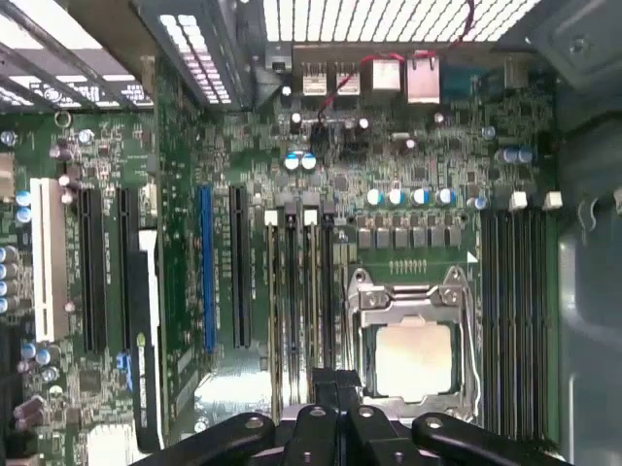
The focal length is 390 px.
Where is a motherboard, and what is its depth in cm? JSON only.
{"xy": [197, 256], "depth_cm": 19.6}
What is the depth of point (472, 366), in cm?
22.3
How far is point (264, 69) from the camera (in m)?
0.202
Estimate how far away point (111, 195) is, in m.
0.214
